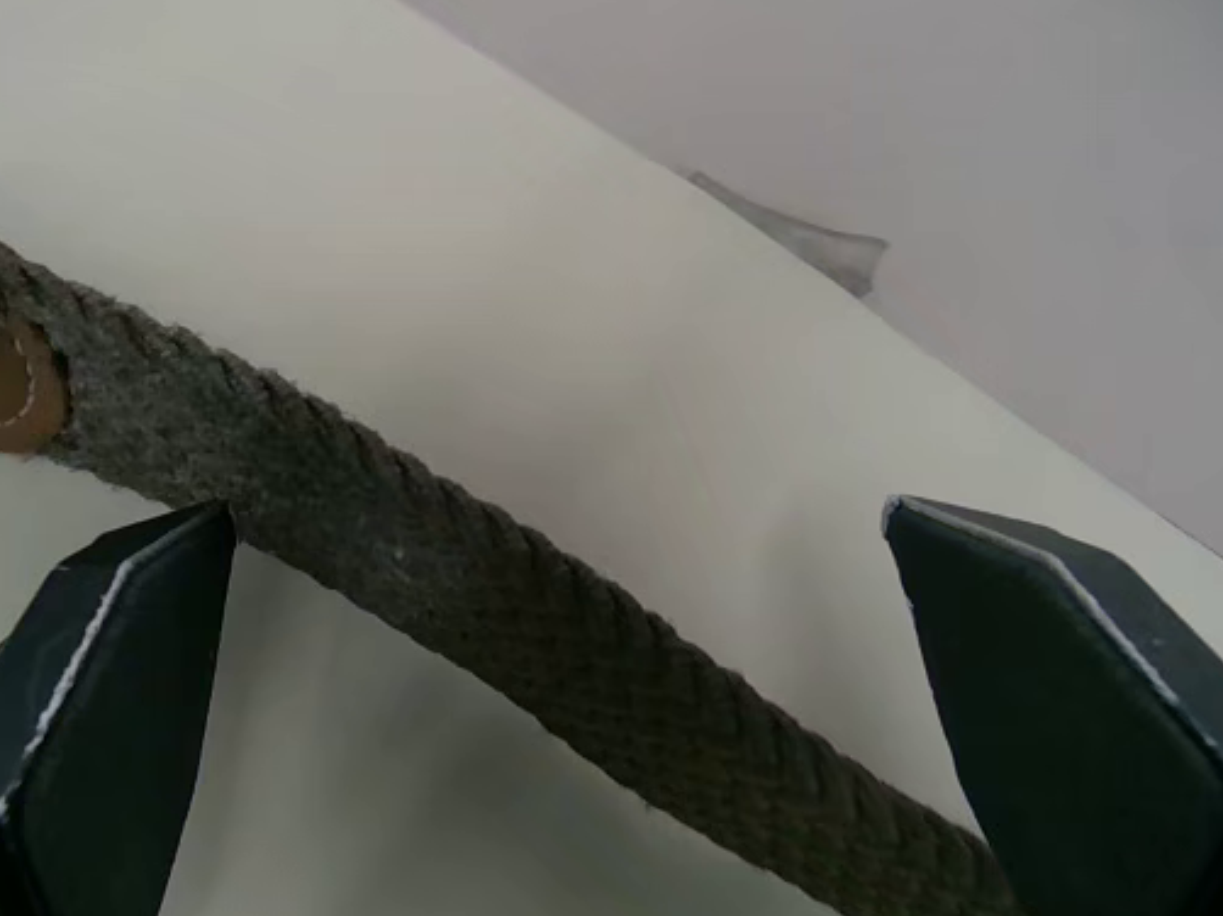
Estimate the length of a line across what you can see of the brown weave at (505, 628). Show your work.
True size ≈ 1.5 cm
Opposite edges: (478, 677), (554, 546)
Apparent size = √((554 − 478)² + (677 − 546)²) = 151 px
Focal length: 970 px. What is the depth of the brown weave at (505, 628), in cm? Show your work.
Distance = focal length × true size ÷ apparent size = 970 × 1.5 ÷ 151 = 9.6 cm
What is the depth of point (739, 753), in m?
0.090
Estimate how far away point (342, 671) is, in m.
0.107
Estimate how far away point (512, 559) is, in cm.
9.1
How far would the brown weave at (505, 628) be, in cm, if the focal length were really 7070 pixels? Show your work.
Distance = focal length × true size ÷ apparent size = 7070 × 1.5 ÷ 151 = 70.2 cm
